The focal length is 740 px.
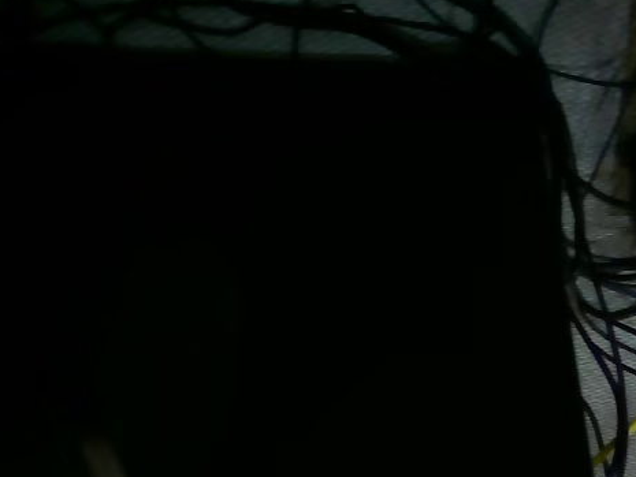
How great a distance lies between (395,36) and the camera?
62.7cm

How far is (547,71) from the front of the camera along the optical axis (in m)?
0.612

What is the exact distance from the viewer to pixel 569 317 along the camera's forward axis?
32.9 centimetres

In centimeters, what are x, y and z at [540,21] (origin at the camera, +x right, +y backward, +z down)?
(18.0, -59.7, -17.5)

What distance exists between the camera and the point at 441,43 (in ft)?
2.040

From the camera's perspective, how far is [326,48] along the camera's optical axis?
0.645m

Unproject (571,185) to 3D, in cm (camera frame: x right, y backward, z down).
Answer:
(22.5, -64.3, -4.9)

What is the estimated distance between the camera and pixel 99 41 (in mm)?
677

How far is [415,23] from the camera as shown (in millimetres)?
619

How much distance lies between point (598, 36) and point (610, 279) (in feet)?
0.729

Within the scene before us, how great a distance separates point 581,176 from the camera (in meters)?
0.639

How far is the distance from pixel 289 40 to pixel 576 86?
239 millimetres

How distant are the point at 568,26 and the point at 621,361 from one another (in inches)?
13.38

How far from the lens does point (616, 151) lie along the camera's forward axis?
0.624m

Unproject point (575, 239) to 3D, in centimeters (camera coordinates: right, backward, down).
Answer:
(23.5, -65.6, -0.1)
